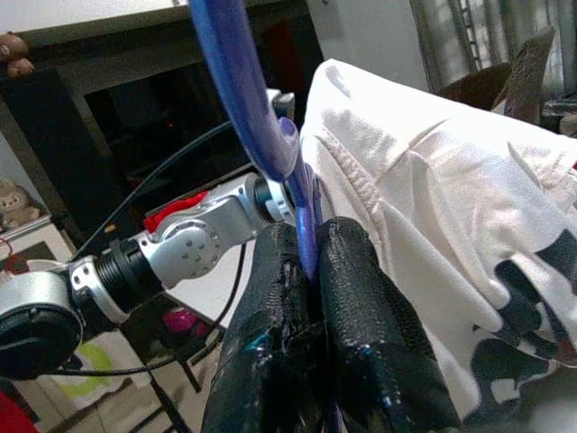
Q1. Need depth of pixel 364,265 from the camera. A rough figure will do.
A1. 7 centimeters

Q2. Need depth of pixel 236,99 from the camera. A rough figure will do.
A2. 6 centimeters

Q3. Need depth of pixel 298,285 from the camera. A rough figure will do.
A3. 7 centimeters

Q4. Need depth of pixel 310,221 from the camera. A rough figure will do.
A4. 8 centimeters

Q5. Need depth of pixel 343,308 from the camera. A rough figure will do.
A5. 6 centimeters

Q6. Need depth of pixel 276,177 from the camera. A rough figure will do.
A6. 6 centimeters

